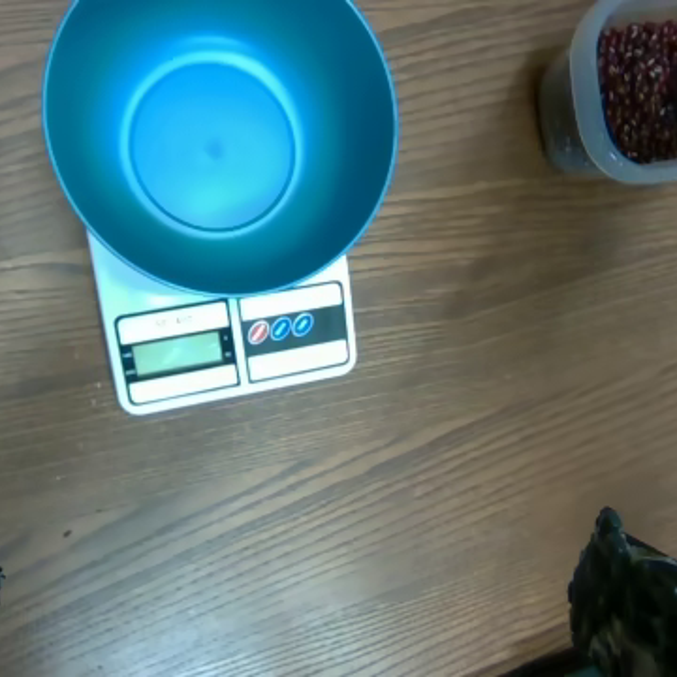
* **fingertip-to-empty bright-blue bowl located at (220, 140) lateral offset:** Left by 4 cm
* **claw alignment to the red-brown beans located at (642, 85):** Right by 23 cm / up by 5 cm
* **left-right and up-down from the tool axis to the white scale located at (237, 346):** Left by 4 cm / down by 10 cm
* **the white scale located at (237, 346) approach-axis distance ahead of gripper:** 27 cm
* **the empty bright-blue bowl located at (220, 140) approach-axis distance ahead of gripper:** 29 cm
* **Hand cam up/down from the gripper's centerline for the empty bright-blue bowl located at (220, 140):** Up
